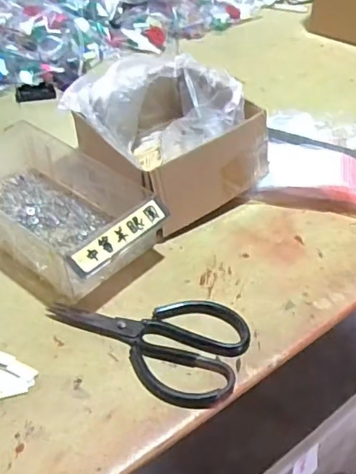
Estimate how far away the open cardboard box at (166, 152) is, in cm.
64.3
